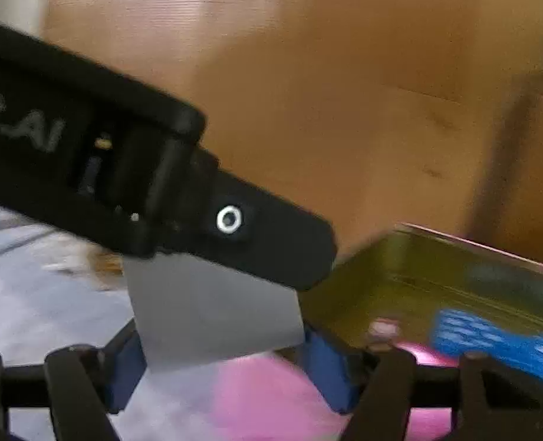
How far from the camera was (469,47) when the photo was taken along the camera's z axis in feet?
1.270

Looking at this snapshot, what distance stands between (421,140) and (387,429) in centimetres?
42.0

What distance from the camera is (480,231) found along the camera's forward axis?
430mm

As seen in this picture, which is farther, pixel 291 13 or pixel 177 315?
pixel 291 13

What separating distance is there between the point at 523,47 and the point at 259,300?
40.5 centimetres

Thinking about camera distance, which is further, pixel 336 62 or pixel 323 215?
pixel 323 215

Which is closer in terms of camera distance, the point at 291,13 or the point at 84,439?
the point at 84,439

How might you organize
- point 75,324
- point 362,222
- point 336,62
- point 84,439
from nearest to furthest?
point 84,439 < point 75,324 < point 336,62 < point 362,222

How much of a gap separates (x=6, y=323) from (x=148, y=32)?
1.371 feet

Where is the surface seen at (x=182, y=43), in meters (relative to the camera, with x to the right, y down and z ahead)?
(-0.108, -0.224, 0.513)

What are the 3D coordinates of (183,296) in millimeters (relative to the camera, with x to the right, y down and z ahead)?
(-24, 21, 116)

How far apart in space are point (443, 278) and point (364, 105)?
0.657 ft

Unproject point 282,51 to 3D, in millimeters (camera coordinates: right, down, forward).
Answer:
(14, -188, 466)

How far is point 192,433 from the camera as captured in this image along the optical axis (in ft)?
0.714

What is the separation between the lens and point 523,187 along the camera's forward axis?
394 mm

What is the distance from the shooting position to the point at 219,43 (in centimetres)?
49.3

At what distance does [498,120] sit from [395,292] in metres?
0.205

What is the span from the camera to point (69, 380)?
74mm

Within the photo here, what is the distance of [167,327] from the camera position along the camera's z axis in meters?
0.114

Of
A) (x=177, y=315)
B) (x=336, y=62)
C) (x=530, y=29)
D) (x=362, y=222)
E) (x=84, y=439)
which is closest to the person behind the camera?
(x=84, y=439)

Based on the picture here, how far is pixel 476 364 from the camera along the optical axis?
8.3 cm

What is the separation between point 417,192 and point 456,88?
0.395ft

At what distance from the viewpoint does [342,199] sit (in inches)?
19.60
